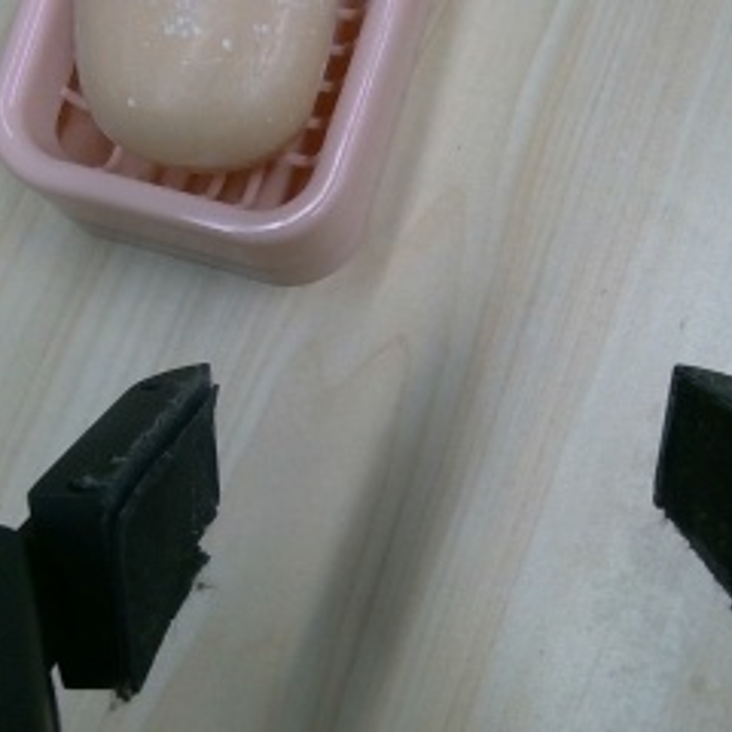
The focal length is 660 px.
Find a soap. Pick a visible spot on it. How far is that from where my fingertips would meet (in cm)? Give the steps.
Where the fingertips would meet: at (437, 410), depth ≈ 11.4 cm
Soap: at (199, 68), depth ≈ 13.4 cm
Ahead = object depth − fingertip depth = 13.4 − 11.4 = 2.0 cm
Right of the fingertips ≈ -4.7 cm
Down from the fingertips ≈ -6.8 cm
Straight-line distance = √(ahead² + right² + down²) = √(2.0² + (-4.7)² + (-6.8)²) = 8.5 cm
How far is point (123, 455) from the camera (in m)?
0.072
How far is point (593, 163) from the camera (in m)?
0.173
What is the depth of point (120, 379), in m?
0.172
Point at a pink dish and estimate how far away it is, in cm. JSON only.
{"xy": [266, 221], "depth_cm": 14.1}
